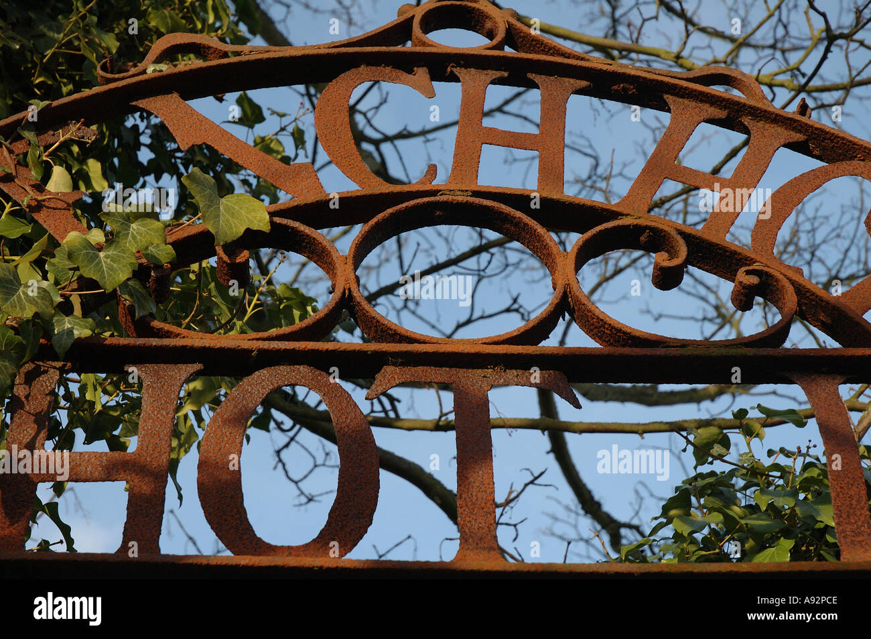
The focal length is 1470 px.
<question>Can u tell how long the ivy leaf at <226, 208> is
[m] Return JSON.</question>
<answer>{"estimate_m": 0.09}</answer>
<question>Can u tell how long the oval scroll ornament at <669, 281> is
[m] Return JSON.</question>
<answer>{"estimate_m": 0.21}</answer>
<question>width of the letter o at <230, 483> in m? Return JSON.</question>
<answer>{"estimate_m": 0.15}</answer>
